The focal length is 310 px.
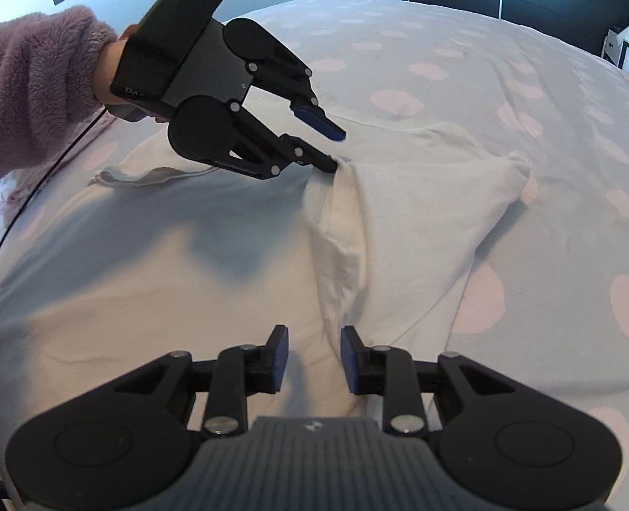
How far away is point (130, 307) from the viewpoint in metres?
0.221

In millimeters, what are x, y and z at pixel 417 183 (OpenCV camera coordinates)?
(78, -56, 230)

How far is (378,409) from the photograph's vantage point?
150 mm

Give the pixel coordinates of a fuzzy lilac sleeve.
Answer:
(34, 79)

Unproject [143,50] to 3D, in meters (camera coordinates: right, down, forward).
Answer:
(-0.097, -0.116, 0.133)

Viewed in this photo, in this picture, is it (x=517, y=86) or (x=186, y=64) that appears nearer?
(x=186, y=64)

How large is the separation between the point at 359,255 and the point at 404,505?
0.154 meters

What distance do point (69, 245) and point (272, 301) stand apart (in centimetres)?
26.2

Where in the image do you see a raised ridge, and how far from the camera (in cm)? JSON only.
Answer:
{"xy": [341, 235], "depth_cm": 20.1}

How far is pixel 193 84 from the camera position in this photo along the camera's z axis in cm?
17.5

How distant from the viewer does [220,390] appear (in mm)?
70

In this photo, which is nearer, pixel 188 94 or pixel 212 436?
pixel 212 436

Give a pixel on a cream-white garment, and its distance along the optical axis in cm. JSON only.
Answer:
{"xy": [406, 227], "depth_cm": 19.8}

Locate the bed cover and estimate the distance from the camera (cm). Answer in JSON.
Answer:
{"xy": [447, 58], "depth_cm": 48.6}

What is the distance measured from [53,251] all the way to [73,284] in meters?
0.085

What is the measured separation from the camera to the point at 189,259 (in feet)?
0.796

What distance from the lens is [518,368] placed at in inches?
6.32

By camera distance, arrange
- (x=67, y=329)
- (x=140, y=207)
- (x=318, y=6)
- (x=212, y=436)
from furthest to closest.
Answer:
(x=318, y=6)
(x=140, y=207)
(x=67, y=329)
(x=212, y=436)

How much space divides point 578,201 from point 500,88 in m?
0.266

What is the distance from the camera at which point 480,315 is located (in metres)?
0.187

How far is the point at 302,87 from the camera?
23.4cm
